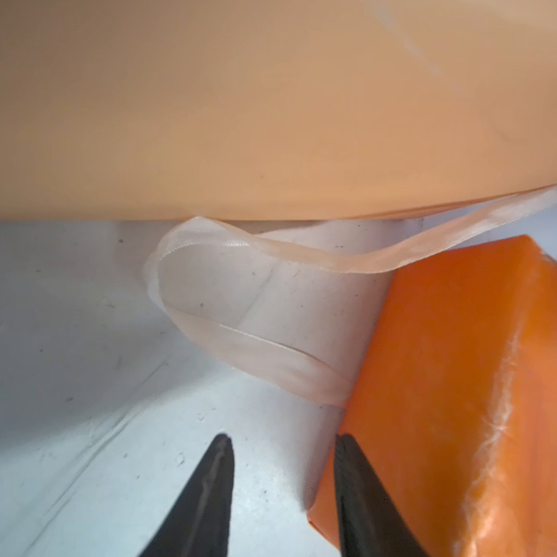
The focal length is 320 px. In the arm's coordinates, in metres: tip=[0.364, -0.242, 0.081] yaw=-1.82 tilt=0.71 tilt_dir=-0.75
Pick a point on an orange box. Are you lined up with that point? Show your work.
Orange box: pixel (484, 385)
Where the gripper would land if lowered vertically: (240, 404)
Error right in the picture ~ 0.066 m
Error up in the picture ~ 0.015 m
Picture right, in the arm's axes = (cos(yaw), sin(yaw)) = (cos(-1.82), sin(-1.82)) = (-0.247, -0.969)
Picture up, in the arm's axes = (-sin(yaw), cos(yaw)) = (0.969, -0.247)
Move = error right * picture right + error up * picture up = 0.066 * (-0.247, -0.969) + 0.015 * (0.969, -0.247) = (-0.002, -0.068) m
Target = tip + move = (0.364, -0.242) + (-0.002, -0.068) = (0.362, -0.310) m
Length of the move = sqrt((-0.002)**2 + (-0.068)**2) = 0.068 m
Lined up (within 0.02 m)? 0.068 >= 0.02, so no
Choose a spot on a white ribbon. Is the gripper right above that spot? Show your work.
White ribbon: pixel (234, 345)
Where the gripper would land if lowered vertically: (240, 404)
Error right in the picture ~ -0.003 m
Error up in the picture ~ 0.025 m
Picture right, in the arm's axes = (cos(yaw), sin(yaw)) = (cos(-1.82), sin(-1.82)) = (-0.247, -0.969)
Picture up, in the arm's axes = (-sin(yaw), cos(yaw)) = (0.969, -0.247)
Move = error right * picture right + error up * picture up = -0.003 * (-0.247, -0.969) + 0.025 * (0.969, -0.247) = (0.025, -0.003) m
Target = tip + move = (0.364, -0.242) + (0.025, -0.003) = (0.389, -0.245) m
Length of the move = sqrt(0.025**2 + (-0.003)**2) = 0.025 m
Lined up (within 0.02 m)? 0.025 >= 0.02, so no
